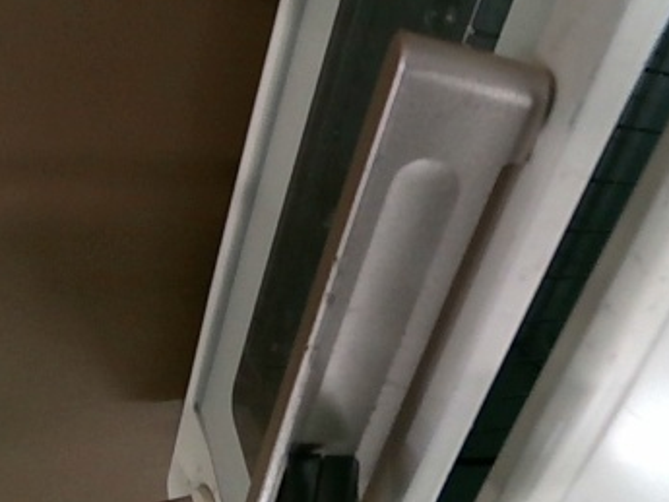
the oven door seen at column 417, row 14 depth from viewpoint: 192 mm
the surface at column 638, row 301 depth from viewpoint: 132 mm
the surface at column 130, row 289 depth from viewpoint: 337 mm
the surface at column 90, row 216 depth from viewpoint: 308 mm
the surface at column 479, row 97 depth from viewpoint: 114 mm
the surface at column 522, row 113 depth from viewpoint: 117 mm
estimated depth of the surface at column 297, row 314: 254 mm
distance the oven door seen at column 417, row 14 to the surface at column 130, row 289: 199 mm
